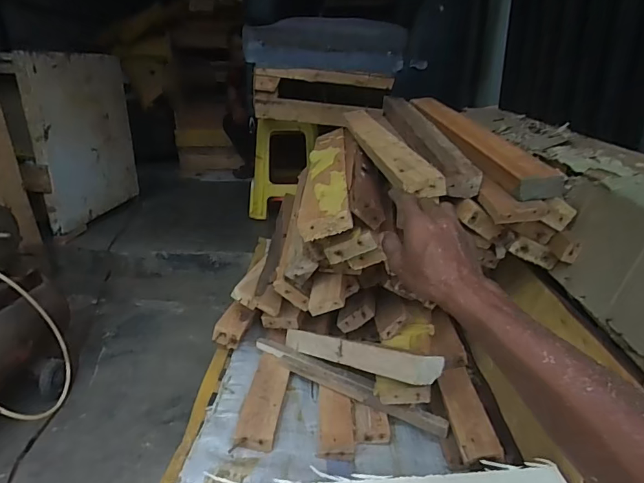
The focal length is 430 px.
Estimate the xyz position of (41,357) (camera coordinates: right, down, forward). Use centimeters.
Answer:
(-68.2, 28.2, 104.6)

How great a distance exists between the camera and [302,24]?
142.5 centimetres

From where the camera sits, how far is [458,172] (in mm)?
625

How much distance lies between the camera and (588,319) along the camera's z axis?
550mm

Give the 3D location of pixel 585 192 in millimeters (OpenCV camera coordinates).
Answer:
(372, -70, 609)

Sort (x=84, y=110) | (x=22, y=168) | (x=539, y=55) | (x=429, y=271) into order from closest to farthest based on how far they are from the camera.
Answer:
1. (x=429, y=271)
2. (x=539, y=55)
3. (x=22, y=168)
4. (x=84, y=110)

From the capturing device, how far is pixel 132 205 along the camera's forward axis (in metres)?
2.082

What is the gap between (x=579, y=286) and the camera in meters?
0.575

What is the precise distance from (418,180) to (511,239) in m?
0.169

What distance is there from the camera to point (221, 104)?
8.678 ft

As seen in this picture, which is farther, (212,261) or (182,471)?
(212,261)

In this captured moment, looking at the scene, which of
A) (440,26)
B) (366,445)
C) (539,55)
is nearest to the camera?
(366,445)

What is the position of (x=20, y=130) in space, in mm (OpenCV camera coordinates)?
(-1030, -379, 1472)

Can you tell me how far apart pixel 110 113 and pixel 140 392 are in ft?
4.147

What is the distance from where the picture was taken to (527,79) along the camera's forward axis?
1111 millimetres

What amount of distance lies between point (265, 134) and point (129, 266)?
764 mm

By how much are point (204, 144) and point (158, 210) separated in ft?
2.855

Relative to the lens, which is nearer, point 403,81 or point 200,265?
point 403,81

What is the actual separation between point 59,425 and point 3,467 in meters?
0.127

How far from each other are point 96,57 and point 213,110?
3.263 feet

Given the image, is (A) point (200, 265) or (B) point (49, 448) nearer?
(B) point (49, 448)

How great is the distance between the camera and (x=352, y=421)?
28.03 inches

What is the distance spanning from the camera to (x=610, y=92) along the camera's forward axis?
31.68 inches
